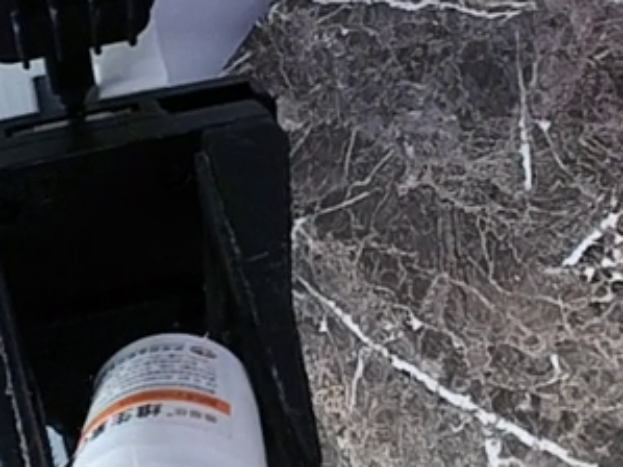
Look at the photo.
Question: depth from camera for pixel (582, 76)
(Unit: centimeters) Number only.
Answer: 40.5

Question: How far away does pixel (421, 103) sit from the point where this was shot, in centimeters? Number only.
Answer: 48.6

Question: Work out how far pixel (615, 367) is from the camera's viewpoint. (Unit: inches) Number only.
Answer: 13.0

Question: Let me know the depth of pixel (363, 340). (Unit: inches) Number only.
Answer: 17.3

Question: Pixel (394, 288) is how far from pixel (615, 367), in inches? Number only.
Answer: 6.0

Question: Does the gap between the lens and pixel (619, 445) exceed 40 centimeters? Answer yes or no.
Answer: no

